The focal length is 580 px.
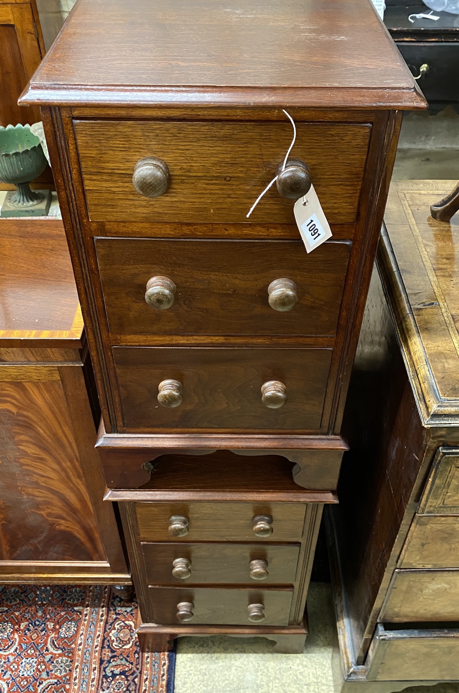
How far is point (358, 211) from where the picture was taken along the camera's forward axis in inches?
25.6

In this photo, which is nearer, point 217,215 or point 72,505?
point 217,215

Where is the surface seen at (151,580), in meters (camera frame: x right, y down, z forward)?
(-0.15, 0.46, 1.13)

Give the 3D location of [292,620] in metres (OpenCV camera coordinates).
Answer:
(0.13, 0.57, 1.22)

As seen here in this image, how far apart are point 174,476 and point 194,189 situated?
1.80ft

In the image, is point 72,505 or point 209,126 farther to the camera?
point 72,505

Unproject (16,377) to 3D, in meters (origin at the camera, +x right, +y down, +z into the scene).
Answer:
(-0.34, 0.05, 0.94)

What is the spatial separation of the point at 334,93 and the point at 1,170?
1.57 metres

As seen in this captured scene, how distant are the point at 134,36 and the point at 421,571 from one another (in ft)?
2.83

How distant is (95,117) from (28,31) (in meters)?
1.55

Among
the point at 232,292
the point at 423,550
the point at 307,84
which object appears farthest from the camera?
the point at 423,550

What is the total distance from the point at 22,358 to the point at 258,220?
0.47m

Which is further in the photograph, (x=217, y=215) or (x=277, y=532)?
(x=277, y=532)

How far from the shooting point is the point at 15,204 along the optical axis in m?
2.05

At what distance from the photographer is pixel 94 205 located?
2.10 feet

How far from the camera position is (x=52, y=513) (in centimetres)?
115

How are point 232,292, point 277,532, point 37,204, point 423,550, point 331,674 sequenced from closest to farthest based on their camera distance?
point 232,292
point 423,550
point 277,532
point 331,674
point 37,204

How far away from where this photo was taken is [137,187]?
60cm

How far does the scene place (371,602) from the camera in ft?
3.31

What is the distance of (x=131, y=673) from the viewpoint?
1.23 meters

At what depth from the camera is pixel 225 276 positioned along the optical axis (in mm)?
705

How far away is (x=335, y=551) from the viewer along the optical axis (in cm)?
133

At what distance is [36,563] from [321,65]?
1111 millimetres
